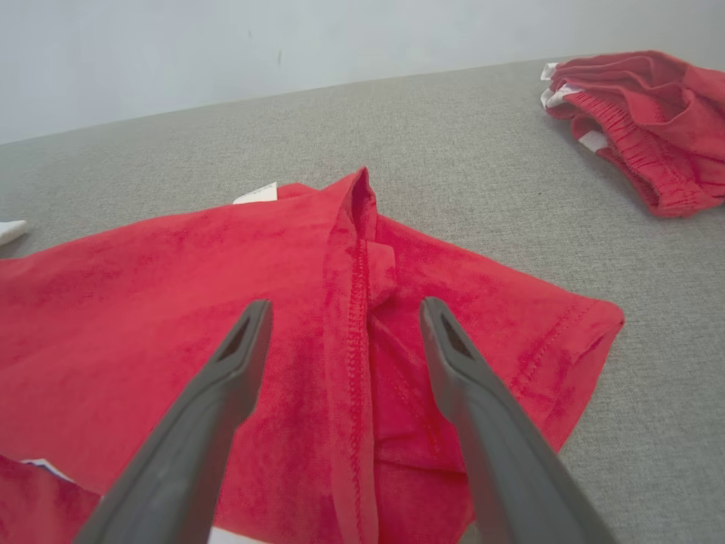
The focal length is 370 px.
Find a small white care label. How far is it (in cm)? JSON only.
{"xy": [262, 195], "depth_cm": 22.4}
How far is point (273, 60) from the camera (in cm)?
52.7
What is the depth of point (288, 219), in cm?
20.4
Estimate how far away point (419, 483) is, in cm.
14.0
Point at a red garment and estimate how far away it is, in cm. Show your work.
Pixel: (718, 137)
Endpoints: (694, 66), (694, 213)
Apparent size = 213 - 66 = 147 px
True size ≈ 6.9 cm
Depth = focal length * true size / apparent size = 370 * 6.9 / 147 = 17.4 cm
